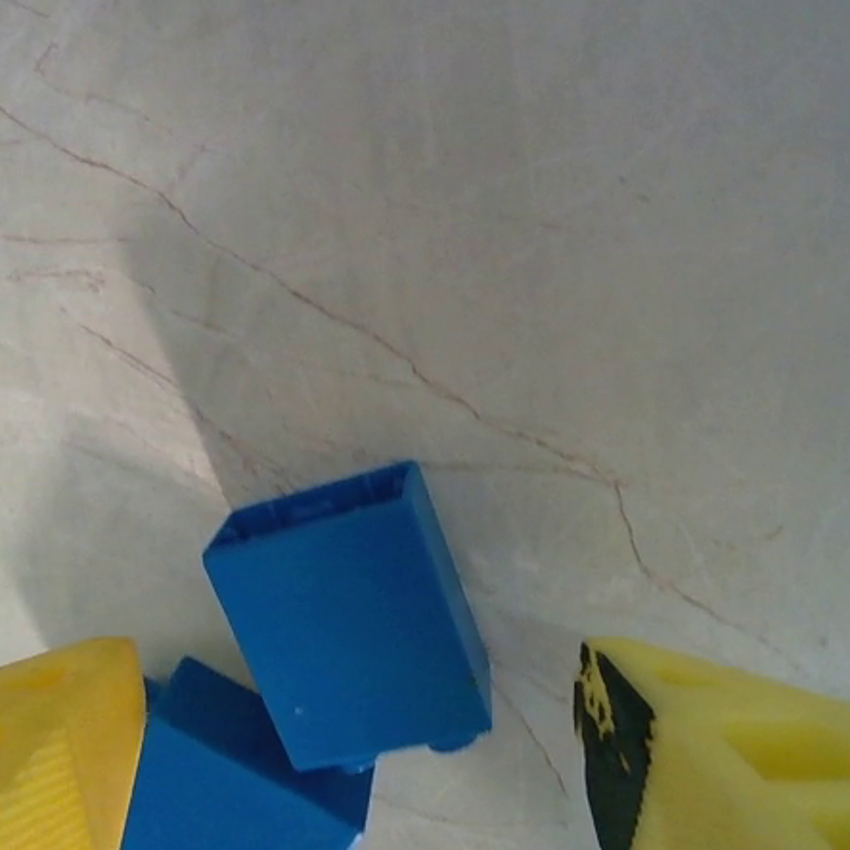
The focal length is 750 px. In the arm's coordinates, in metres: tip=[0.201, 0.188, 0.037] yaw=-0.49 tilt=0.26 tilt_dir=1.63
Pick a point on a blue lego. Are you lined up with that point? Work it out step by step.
Blue lego: at (335, 581)
Spot straight below the gripper: (369, 622)
Error right in the picture ≈ -0.004 m
Error up in the picture ≈ 0.006 m
Picture right, in the arm's axes = (cos(yaw), sin(yaw)) = (cos(-0.49), sin(-0.49)) = (0.882, -0.471)
Picture up, in the arm's axes = (-sin(yaw), cos(yaw)) = (0.471, 0.882)
Move = error right × picture right + error up × picture up = -0.004 × (0.882, -0.471) + 0.006 × (0.471, 0.882) = (-0.001, 0.007) m
Goal = tip + move = (0.201, 0.188) + (-0.001, 0.007) = (0.200, 0.195) m
Distance to move = √((-0.001)² + 0.007²) = 0.007 m
Lined up (within 0.02 m)? 0.007 < 0.02, so yes
